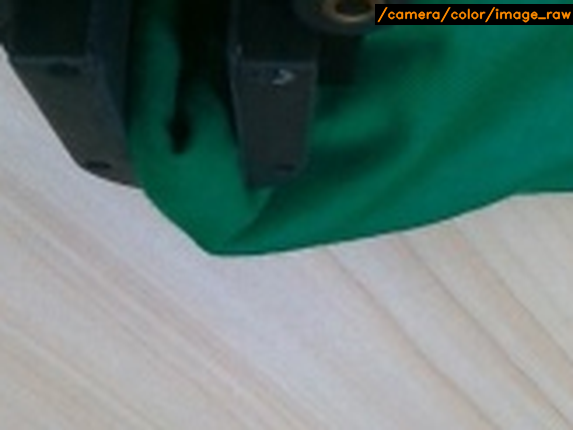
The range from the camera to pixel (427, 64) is 13.6 cm.
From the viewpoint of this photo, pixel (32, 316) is 17.6 cm away.
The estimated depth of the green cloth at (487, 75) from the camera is 13.7 cm.
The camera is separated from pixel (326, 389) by 18.6 cm.
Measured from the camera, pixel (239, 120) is 8.7 cm away.
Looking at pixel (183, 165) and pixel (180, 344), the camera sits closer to pixel (183, 165).
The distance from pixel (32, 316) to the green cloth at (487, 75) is 11.3 cm.
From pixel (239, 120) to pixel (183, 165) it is 1.1 cm.
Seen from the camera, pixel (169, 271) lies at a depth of 17.1 cm.
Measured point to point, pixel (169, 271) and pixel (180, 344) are 2.0 cm apart.
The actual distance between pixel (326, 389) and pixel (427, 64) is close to 8.7 cm.
